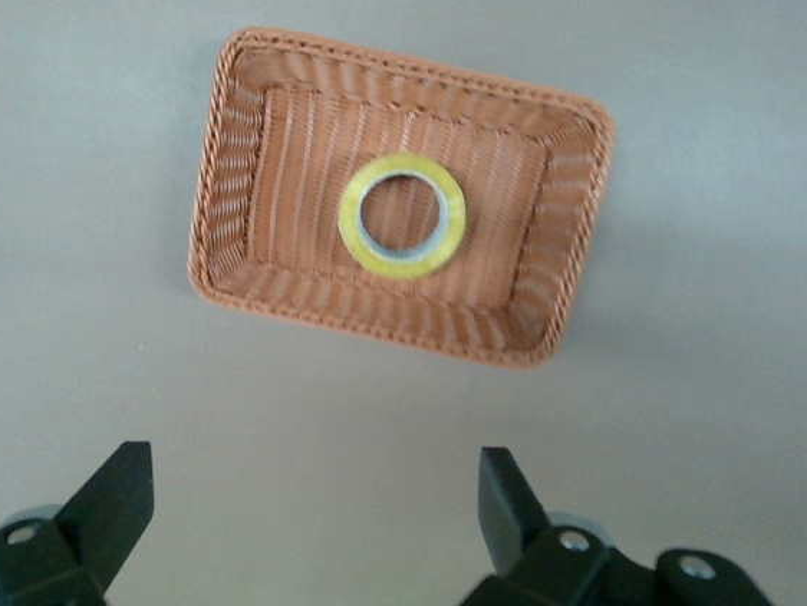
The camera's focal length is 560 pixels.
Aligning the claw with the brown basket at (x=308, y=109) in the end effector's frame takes 3 cm left and 18 cm up.
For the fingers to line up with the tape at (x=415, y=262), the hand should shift 7 cm right.
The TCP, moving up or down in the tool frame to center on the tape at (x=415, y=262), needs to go 4 cm up.
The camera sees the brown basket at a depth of 53 cm.
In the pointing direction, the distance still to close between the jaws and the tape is 34 cm.
